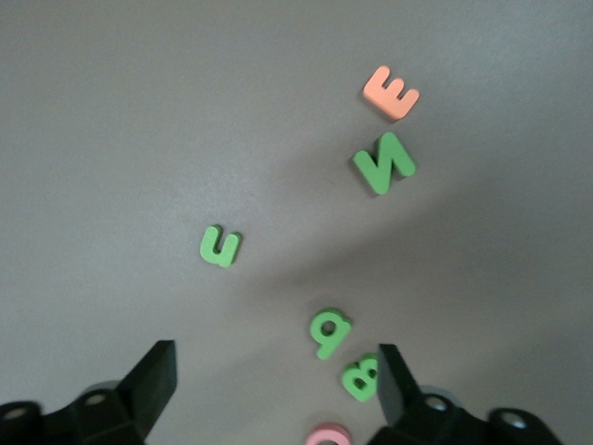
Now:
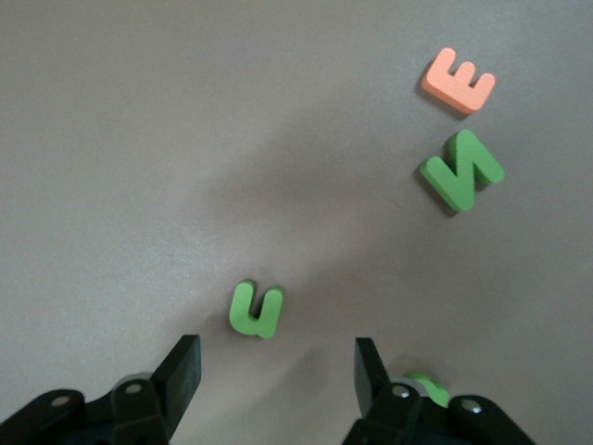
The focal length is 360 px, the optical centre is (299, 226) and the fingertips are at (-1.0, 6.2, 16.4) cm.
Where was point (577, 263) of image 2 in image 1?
[463, 244]
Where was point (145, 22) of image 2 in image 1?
[159, 25]
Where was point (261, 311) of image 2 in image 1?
[222, 248]
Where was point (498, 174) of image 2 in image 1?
[409, 169]
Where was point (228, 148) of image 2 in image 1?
[211, 127]
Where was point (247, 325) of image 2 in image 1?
[212, 257]
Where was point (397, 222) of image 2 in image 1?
[330, 196]
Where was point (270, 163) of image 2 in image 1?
[241, 142]
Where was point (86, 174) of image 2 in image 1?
[111, 136]
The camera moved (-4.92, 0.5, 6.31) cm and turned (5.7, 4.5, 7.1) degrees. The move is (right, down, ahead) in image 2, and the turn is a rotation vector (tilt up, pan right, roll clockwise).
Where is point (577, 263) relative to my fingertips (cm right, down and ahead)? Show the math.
In image 1: (463, 244)
Lens distortion: small
With the camera's turn undone = (463, 244) rotated by (-5.7, -4.5, -7.1) degrees = (434, 261)
Shift in x = 434 − 577 = -143 px
Pixels from centre = 434 − 299 = 135 px
Depth = (focal length × move right − pixels from centre × move ahead) / shift = (360 × (-4.92) − 135 × 6.31) / (-143) = (-1771.2 − 851.85) / (-143) = -2623.05 / (-143) = 18.3 cm
Right of the camera ≈ 14.3 cm
Down from the camera ≈ 1.9 cm
From the fingertips = (right, down, depth) − fingertips = (14.3, 1.9, 18.3) − (-1.0, 6.2, 16.4) = (15.3, -4.3, 1.9) cm
Would the fingertips close on that exact spot? no
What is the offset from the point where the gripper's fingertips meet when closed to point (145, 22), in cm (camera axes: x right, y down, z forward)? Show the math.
In image 1: (159, 25)
Lens distortion: small
With the camera's turn undone = (159, 25) rotated by (-5.7, -4.5, -7.1) degrees = (111, 83)
Shift in y = 83 − 22 = 61 px
Pixels from centre = 83 − 226 = -143 px
Depth = (focal length × move down − pixels from centre × move ahead) / shift = (360 × 0.5 − (-143) × 6.31) / 61 = (180 − (-902.33)) / 61 = 1082.33 / 61 = 17.7 cm
Right of the camera = (x − centre x) × depth / focal length = (145 − 299) × 17.7 / 360 = -7.6 cm
Down from the camera = (y − centre y) × depth / focal length = (22 − 226) × 17.7 / 360 = -10.0 cm
From the fingertips = (right, down, depth) − fingertips = (-7.6, -10.0, 17.7) − (-1.0, 6.2, 16.4) = (-6.6, -16.2, 1.3) cm
Would the fingertips close on that exact spot? no
